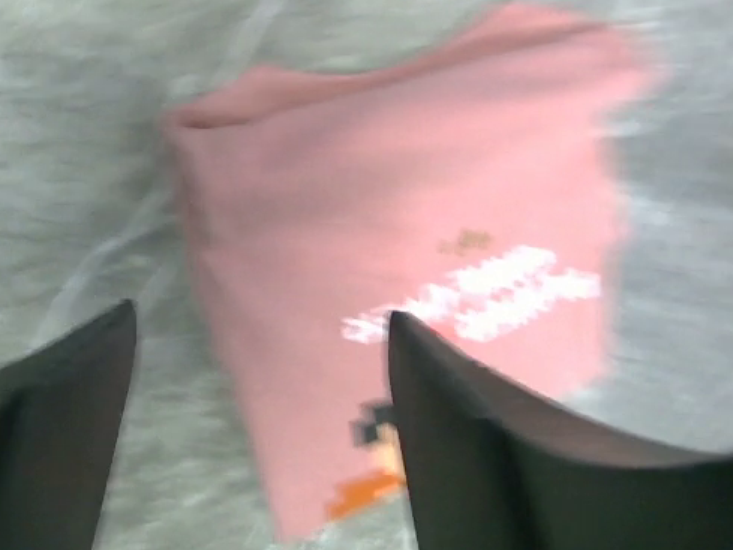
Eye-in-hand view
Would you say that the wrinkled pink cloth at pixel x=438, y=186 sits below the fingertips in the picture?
No.
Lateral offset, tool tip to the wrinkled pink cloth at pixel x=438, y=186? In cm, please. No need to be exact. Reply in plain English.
8 cm right, approximately.
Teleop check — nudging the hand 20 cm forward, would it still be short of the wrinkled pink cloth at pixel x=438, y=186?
No
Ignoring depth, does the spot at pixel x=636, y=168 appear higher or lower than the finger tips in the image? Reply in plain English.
In the image, the spot at pixel x=636, y=168 appears higher than the finger tips.
